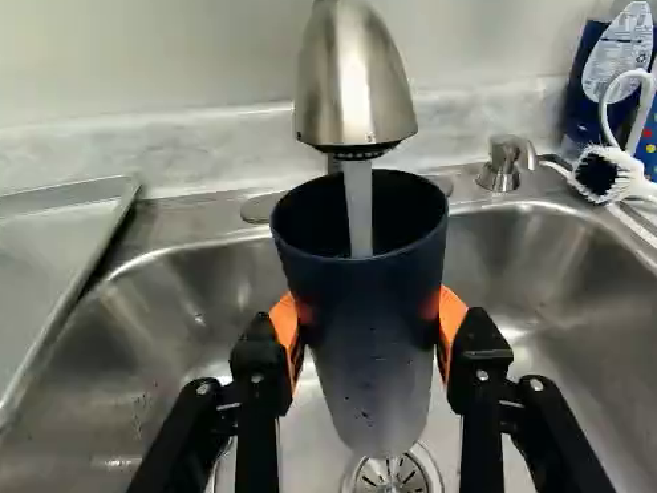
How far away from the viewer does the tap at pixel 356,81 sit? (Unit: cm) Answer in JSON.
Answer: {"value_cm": 12.0}
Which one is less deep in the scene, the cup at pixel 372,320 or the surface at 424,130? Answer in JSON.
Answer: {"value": "cup at pixel 372,320"}
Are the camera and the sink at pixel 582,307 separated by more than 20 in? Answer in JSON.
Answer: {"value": false}
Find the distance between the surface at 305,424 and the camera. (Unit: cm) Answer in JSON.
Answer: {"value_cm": 41.8}
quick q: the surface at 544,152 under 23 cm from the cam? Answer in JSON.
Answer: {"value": false}
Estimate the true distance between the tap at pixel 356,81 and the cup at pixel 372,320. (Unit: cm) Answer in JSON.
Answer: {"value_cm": 9.0}
